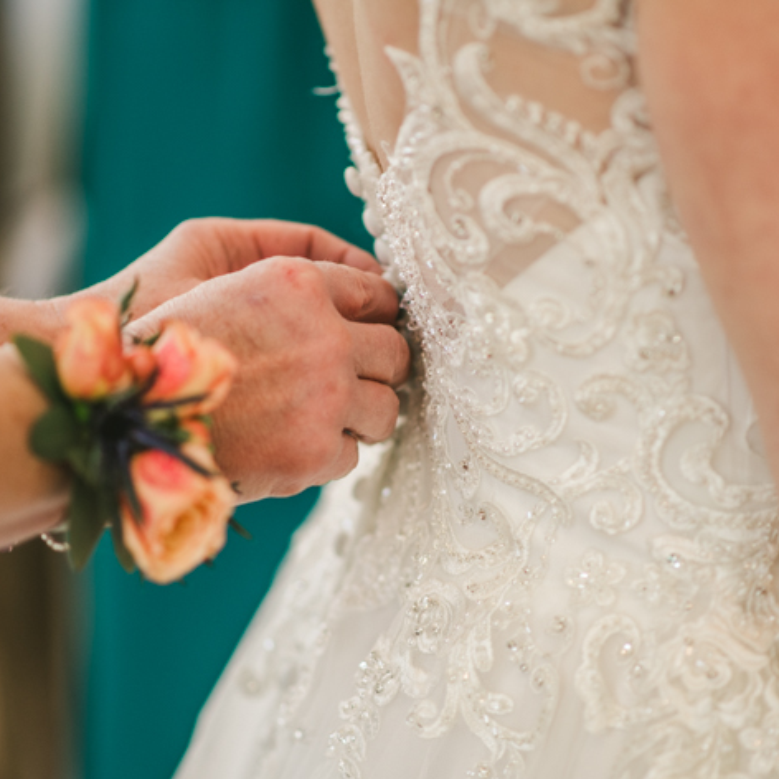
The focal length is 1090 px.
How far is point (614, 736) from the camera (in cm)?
46.5
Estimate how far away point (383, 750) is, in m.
0.509
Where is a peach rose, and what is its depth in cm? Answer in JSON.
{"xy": [175, 514], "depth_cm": 41.6}
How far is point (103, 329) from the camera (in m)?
0.421
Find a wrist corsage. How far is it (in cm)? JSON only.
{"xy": [136, 438], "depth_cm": 42.7}
